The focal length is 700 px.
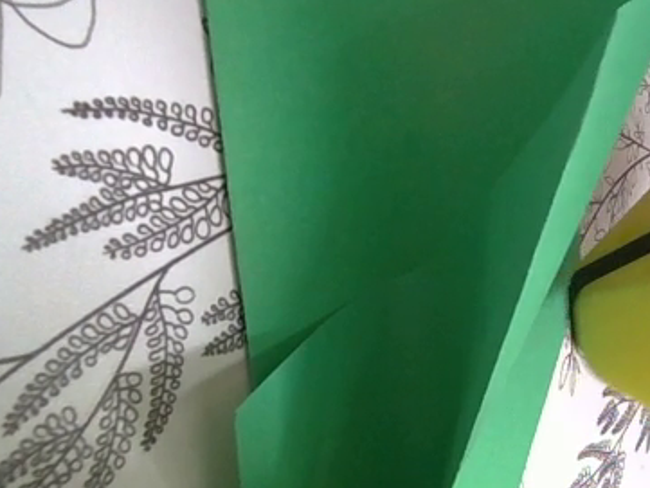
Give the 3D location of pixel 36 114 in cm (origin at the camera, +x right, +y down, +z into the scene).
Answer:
(-2.7, -1.2, 7.0)

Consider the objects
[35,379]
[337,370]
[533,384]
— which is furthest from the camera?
[533,384]

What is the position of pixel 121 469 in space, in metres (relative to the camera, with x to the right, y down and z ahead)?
(-0.020, 0.023, 0.073)

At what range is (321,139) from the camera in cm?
9.1

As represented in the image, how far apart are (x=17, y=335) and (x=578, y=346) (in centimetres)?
8.3

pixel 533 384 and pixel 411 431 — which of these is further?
pixel 533 384

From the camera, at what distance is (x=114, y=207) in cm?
7.5

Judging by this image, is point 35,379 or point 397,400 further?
point 397,400

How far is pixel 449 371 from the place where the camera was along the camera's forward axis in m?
0.095

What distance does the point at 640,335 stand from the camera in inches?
3.94

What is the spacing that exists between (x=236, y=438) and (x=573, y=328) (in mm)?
59

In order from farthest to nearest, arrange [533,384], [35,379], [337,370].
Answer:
[533,384] > [337,370] > [35,379]

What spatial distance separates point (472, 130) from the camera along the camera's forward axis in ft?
0.307

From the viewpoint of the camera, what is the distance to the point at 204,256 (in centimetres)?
8.2

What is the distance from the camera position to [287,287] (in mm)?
88

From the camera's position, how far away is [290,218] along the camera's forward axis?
3.48 inches

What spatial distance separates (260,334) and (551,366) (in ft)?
0.208

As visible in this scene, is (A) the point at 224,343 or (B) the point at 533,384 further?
(B) the point at 533,384

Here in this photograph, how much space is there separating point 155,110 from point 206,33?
0.48 inches

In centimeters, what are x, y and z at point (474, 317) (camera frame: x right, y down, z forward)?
(2.0, 1.0, 9.3)

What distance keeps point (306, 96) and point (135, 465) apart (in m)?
0.047

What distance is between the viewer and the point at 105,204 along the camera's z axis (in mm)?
74

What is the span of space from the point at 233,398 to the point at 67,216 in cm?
2.7
